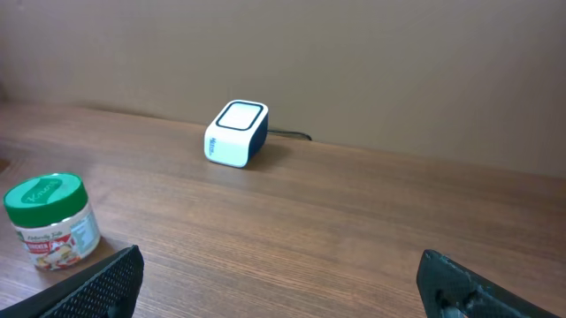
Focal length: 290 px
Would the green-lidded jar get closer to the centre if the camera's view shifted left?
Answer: Yes.
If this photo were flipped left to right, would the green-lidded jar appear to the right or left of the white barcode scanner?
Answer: Right.
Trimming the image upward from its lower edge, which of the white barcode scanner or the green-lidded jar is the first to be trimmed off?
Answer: The green-lidded jar.
